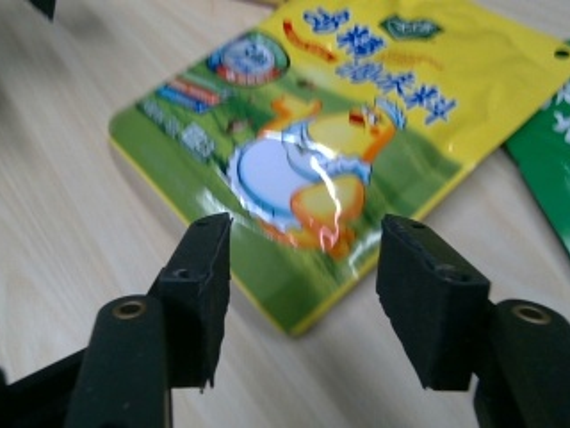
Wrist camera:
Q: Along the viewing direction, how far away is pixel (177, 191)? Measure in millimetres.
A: around 160 mm
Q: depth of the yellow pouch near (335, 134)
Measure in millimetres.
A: around 168 mm
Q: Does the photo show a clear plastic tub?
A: no
